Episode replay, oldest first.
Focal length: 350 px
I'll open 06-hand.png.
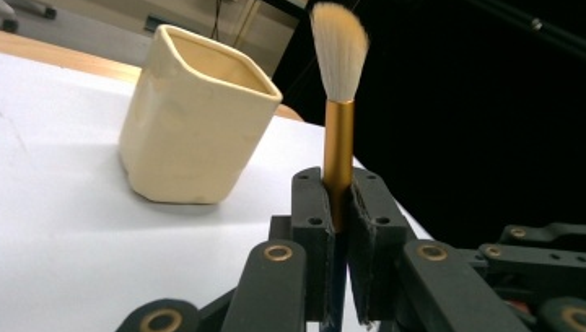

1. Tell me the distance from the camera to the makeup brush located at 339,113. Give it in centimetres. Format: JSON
{"value_cm": 8.5}
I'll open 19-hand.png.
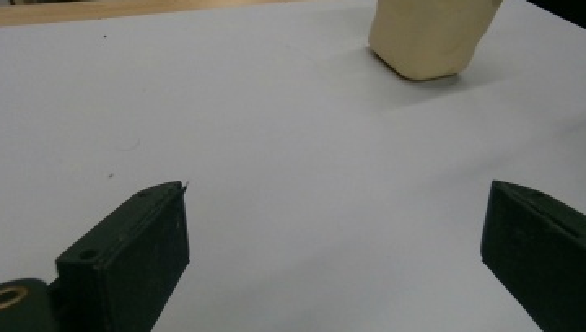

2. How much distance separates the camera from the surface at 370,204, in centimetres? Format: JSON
{"value_cm": 21.2}
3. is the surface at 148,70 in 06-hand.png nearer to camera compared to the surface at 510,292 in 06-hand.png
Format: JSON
{"value": false}
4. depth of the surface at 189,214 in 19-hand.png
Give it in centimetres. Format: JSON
{"value_cm": 19.2}
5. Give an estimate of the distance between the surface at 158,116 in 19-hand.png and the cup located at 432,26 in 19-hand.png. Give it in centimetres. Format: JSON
{"value_cm": 22.0}
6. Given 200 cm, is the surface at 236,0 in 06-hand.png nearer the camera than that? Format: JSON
{"value": true}
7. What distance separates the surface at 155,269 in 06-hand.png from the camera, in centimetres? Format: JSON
{"value_cm": 21.6}
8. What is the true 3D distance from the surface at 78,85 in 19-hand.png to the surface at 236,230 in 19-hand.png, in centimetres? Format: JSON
{"value_cm": 17.3}
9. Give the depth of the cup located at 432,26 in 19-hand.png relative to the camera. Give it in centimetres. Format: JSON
{"value_cm": 28.0}
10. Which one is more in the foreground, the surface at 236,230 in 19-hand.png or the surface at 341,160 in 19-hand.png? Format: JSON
{"value": "surface at 236,230 in 19-hand.png"}
